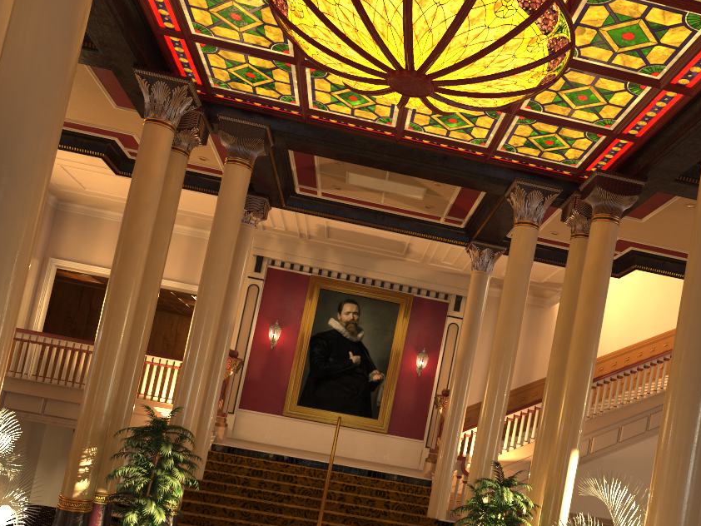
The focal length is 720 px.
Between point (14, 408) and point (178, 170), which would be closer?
point (178, 170)

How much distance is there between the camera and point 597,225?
9067mm

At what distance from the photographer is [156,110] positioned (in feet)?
30.1

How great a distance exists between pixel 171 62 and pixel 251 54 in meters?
1.25

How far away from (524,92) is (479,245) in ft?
18.2

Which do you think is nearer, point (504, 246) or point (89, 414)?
point (89, 414)

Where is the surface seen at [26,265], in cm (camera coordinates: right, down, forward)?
(-169, 4, 406)

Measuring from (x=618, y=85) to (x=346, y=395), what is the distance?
36.7 ft

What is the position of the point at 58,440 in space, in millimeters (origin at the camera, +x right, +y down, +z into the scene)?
(-7690, 4756, 19678)

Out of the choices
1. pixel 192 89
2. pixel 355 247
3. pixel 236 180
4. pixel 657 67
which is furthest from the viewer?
pixel 355 247

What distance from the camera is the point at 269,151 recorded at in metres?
11.0

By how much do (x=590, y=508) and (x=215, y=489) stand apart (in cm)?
723

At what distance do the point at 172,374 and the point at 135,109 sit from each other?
13.0 m

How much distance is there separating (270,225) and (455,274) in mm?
4502

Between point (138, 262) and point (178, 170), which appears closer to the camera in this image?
point (138, 262)

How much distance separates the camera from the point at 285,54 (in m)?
8.70

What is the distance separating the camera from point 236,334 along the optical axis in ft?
58.4

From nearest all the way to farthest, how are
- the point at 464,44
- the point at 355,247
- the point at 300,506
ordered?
the point at 464,44
the point at 300,506
the point at 355,247

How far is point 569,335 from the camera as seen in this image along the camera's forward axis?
9519 mm

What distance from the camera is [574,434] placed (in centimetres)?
841

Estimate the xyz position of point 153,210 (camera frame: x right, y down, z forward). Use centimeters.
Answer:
(-230, -58, 904)

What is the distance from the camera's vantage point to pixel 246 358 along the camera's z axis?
683 inches

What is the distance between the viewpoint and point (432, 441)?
13.6 m
